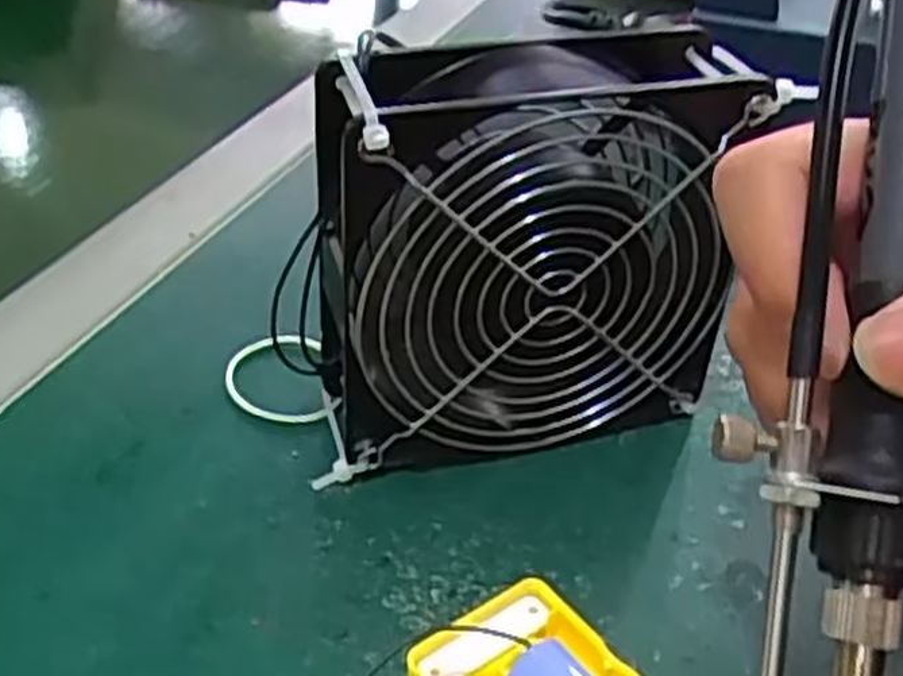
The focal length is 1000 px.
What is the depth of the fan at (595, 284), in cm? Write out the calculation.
Edges: (314, 92), (817, 92)
Physical size: about 15.2 cm
Size in the image = 817 - 314 = 503 px
Distance from the camera = focal length * physical size / size in the image = 1000 * 15.2 / 503 = 30.2 cm
